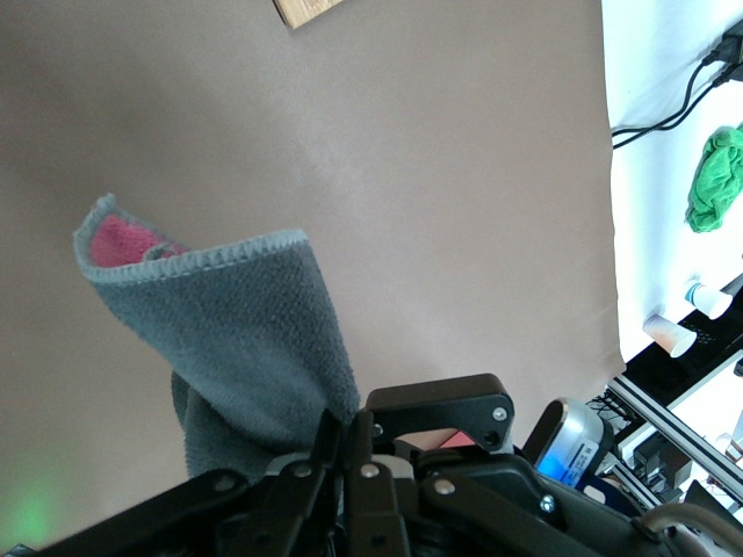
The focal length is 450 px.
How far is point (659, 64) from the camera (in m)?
0.64
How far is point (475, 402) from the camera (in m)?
0.19
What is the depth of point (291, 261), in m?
0.14
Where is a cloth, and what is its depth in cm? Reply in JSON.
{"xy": [238, 316], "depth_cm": 13.8}
